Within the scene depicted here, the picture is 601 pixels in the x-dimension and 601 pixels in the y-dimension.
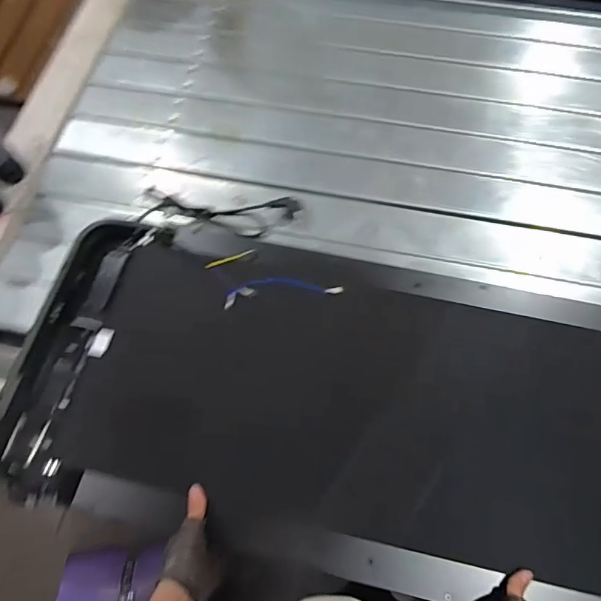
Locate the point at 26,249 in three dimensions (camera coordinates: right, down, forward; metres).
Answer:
(-0.533, -0.097, 0.914)

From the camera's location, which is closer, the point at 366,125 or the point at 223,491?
the point at 223,491

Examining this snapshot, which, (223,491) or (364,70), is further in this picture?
(364,70)

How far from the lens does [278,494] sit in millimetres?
715

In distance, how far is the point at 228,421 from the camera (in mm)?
735

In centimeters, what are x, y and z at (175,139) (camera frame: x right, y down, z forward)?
(-27.6, -35.5, 103.4)

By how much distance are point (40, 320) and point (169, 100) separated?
1.893ft

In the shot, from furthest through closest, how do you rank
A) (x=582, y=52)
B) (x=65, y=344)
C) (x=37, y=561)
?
(x=37, y=561) > (x=582, y=52) > (x=65, y=344)

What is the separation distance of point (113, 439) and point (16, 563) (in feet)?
3.415

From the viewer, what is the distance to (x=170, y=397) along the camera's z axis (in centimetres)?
71.2

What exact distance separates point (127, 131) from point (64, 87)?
186 mm

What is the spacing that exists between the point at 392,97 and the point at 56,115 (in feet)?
2.470

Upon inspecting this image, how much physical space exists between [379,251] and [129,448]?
545mm

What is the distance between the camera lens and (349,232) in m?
0.874

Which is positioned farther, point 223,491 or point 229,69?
point 229,69

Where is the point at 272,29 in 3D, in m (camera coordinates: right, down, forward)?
(-0.062, -0.614, 1.057)

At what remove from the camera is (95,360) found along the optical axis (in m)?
0.732

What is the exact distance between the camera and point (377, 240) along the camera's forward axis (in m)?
0.870

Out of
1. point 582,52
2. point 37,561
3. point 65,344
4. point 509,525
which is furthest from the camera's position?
point 37,561

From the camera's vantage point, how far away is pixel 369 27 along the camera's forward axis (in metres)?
1.041

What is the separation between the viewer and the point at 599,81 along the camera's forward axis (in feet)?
3.287

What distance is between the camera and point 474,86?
103.3 centimetres

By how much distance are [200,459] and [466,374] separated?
44.1 cm
